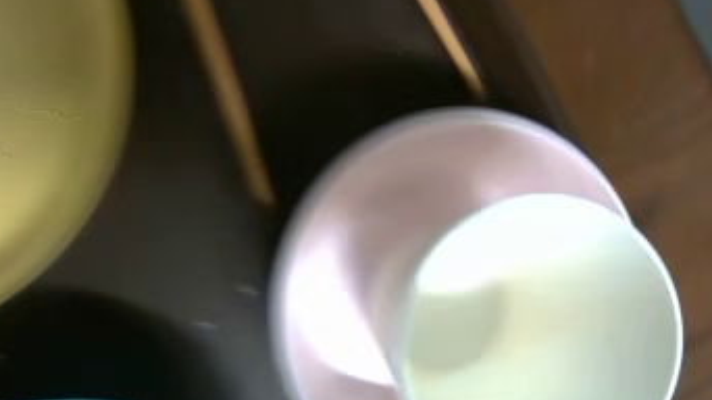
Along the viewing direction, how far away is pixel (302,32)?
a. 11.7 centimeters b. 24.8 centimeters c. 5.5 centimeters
b. 24.8 centimeters
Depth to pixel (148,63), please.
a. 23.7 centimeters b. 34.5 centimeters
a. 23.7 centimeters
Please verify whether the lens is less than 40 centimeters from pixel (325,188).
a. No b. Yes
b. Yes
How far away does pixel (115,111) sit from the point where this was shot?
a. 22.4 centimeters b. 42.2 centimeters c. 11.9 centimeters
a. 22.4 centimeters
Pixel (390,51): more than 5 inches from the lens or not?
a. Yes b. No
a. Yes
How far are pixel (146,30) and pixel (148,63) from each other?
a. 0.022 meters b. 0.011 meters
b. 0.011 meters
